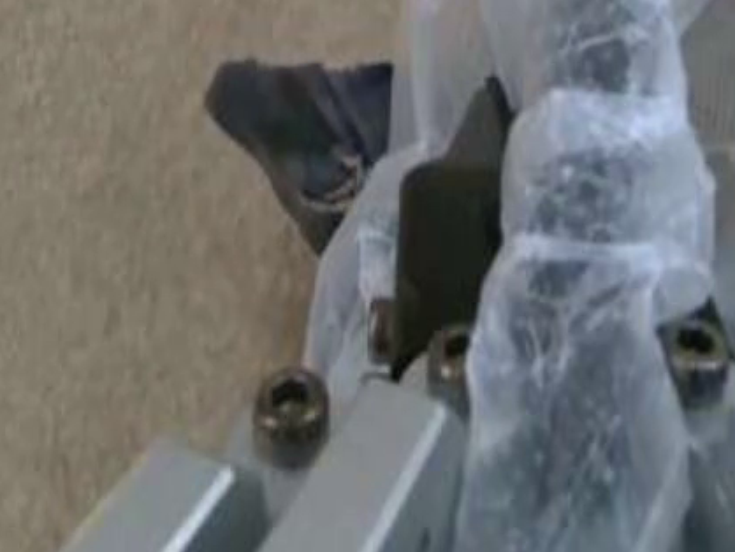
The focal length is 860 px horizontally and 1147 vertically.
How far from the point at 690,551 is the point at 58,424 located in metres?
0.28

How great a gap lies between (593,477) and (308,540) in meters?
0.04

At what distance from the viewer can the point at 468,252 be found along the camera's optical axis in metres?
0.12

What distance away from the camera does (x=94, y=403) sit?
335mm

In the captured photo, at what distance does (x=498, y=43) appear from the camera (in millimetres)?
129

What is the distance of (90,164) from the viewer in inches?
13.77

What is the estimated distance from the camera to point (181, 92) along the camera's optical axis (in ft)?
1.19

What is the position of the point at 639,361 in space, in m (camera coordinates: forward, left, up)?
(0.103, -0.033, -0.008)

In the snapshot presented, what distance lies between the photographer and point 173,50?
364 mm

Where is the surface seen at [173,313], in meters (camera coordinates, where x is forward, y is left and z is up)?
(0.346, 0.074, -0.010)

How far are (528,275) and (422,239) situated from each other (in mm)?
24

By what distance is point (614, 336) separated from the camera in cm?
10.3

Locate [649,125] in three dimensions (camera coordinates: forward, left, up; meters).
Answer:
(0.104, -0.036, 0.014)

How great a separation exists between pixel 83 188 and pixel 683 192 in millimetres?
286

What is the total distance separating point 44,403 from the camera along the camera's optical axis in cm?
33.3

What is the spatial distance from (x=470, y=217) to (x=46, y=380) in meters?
0.25

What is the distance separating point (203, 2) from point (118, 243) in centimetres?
8.6

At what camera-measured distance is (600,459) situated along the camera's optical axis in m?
0.10
